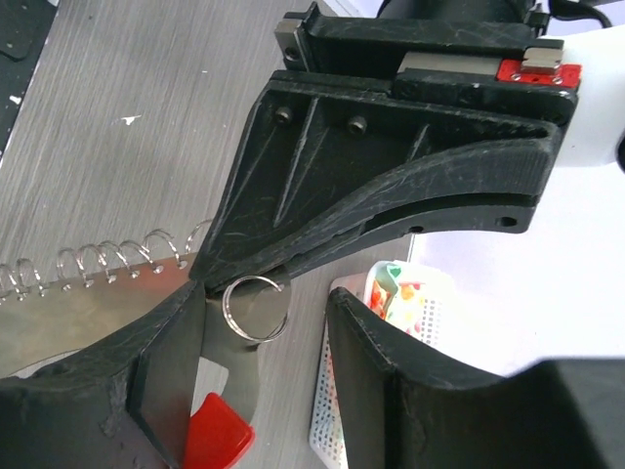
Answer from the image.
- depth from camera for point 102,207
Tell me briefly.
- About 43.1 centimeters from the camera.
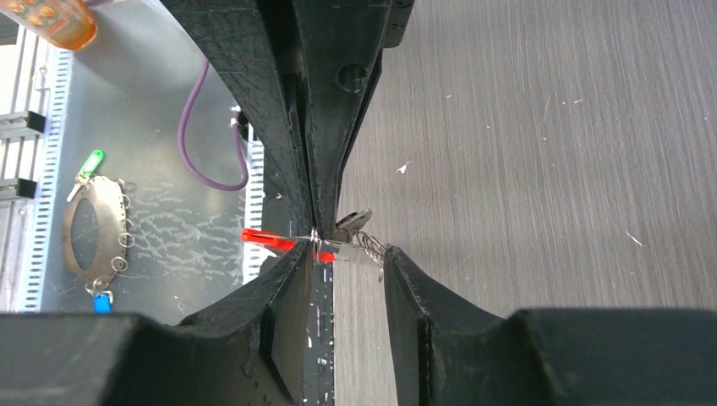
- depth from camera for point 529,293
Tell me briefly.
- About 44.7 centimeters from the camera.
